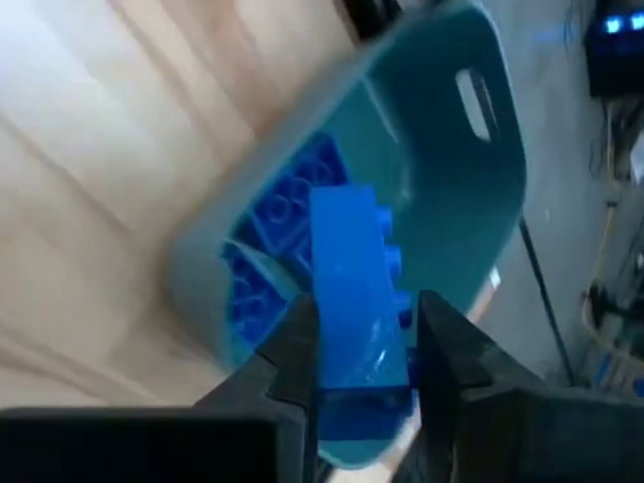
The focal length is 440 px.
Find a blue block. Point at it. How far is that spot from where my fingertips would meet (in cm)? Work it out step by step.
Where the fingertips would meet: pixel (348, 317), depth ≈ 10.9 cm
Blue block: pixel (365, 364), depth ≈ 8.5 cm
Forward = object depth − fingertip depth = 8.5 − 10.9 = -2.4 cm
Right of the fingertips ≈ 0.1 cm
Down from the fingertips ≈ 0.5 cm
Distance = √(forward² + right² + down²) = √((-2.4)² + 0.1² + 0.5²) = 2.5 cm
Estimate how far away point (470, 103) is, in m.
0.25
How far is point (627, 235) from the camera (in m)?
4.38
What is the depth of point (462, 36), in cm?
21.6
